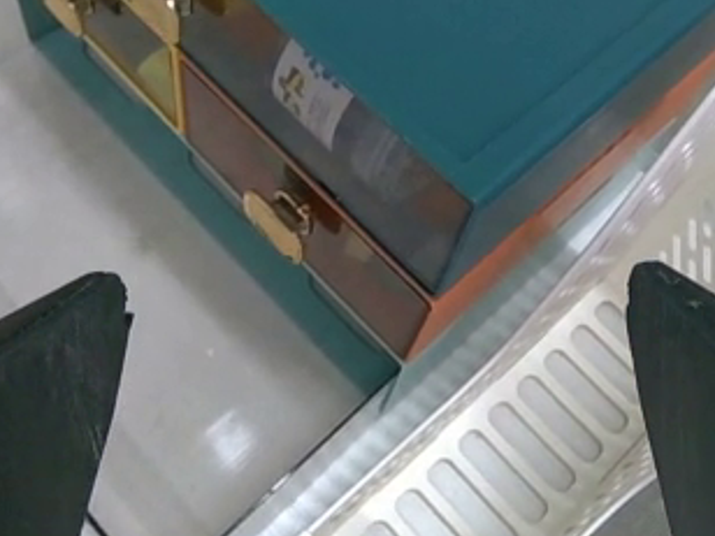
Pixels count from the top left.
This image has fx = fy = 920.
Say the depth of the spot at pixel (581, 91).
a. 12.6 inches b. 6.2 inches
a
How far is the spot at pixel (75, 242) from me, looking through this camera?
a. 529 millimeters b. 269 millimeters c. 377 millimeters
a
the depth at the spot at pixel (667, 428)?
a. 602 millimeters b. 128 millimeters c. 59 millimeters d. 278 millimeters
b
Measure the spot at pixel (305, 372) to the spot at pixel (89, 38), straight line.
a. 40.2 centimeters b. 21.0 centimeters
b
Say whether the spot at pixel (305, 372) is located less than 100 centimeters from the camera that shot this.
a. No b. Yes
b
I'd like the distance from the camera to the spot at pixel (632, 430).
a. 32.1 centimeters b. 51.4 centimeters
b
